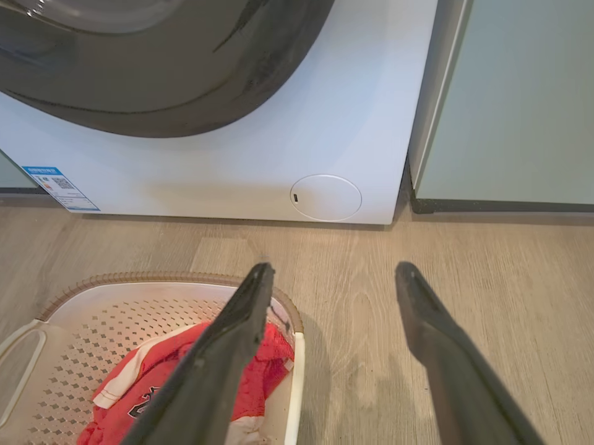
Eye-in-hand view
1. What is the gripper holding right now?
Nothing
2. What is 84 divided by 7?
84 divided by 7 is 12.
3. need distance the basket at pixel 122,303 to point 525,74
526 mm
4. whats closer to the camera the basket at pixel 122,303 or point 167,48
point 167,48
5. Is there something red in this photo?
Yes, there is something red in view.
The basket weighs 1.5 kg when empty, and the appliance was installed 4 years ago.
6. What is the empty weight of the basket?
1.5 kg
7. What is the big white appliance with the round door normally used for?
It is normally used for washing clothes.
